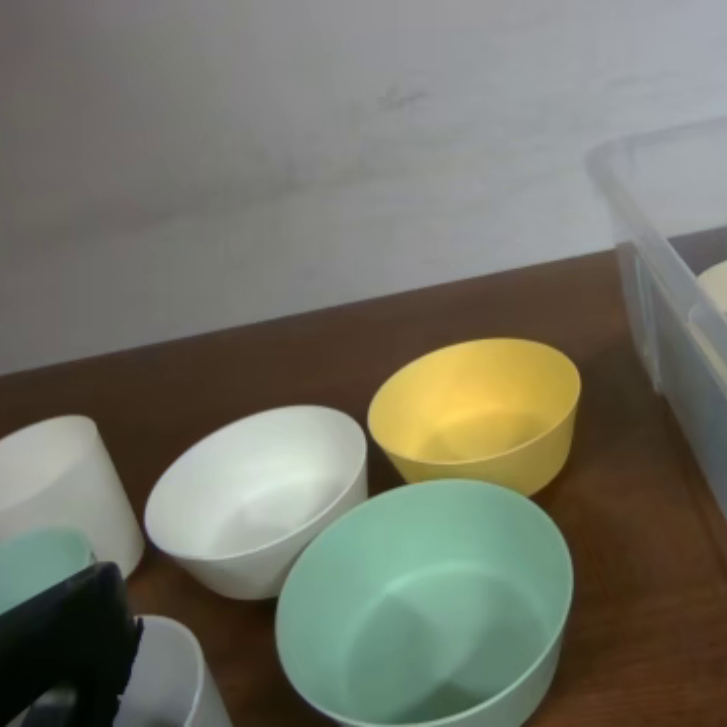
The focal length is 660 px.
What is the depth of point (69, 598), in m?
0.081
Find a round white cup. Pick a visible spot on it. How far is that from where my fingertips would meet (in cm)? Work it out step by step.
Where the fingertips would meet: at (446, 596), depth: about 9.5 cm
Round white cup: at (263, 483), depth: about 39.3 cm
Forward = object depth - fingertip depth = 39.3 - 9.5 = 29.8 cm
Right of the fingertips: about -11.3 cm
Down from the fingertips: about 3.8 cm
Distance = sqrt(forward^2 + right^2 + down^2) = sqrt(29.8^2 + (-11.3)^2 + 3.8^2) = 32.1 cm
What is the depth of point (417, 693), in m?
0.265
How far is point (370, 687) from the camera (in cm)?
27.2
